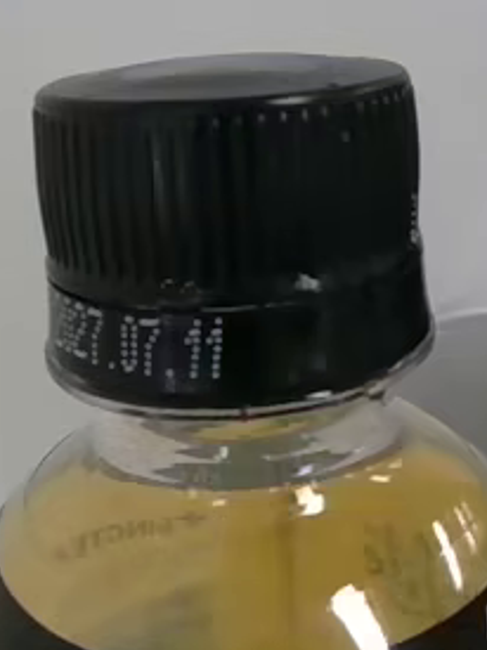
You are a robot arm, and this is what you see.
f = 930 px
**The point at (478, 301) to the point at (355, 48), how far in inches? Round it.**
My estimate is 10 inches.

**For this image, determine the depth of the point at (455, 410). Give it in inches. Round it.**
The point at (455, 410) sits about 25 inches away.

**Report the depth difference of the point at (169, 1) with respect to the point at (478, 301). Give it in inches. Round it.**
Close to -10 inches.

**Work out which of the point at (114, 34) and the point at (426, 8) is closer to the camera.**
It looks like the point at (114, 34) is nearer.

